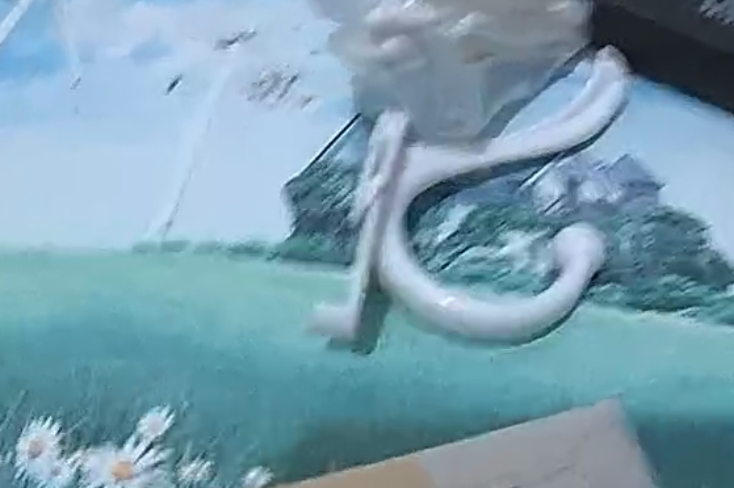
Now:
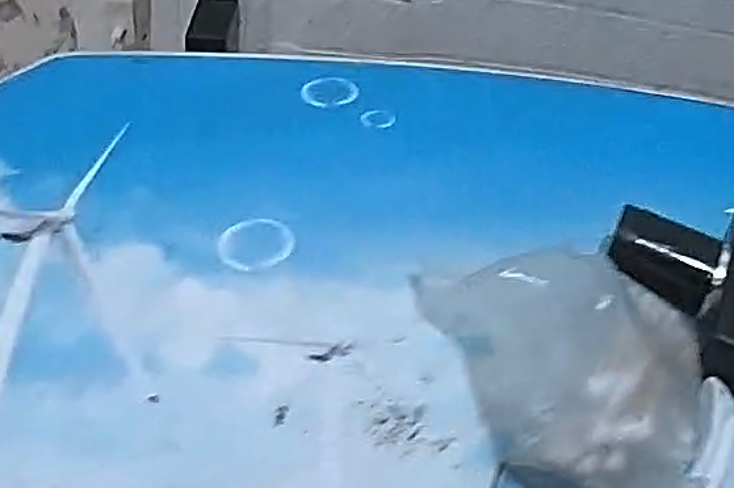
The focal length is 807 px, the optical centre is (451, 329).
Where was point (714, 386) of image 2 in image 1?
[608, 53]
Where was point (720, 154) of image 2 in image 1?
out of view
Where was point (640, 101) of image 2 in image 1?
out of view
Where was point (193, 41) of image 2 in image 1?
out of view
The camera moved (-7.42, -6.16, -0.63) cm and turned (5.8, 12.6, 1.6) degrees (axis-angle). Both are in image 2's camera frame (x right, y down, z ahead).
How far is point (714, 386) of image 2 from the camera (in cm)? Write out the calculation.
In image 1: (608, 53)
Lens distortion: too large to triangulate
Estimated depth: about 19.8 cm
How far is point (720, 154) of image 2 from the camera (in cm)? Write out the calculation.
In image 1: out of view, so can't triangulate
Estimated depth: about 28.7 cm
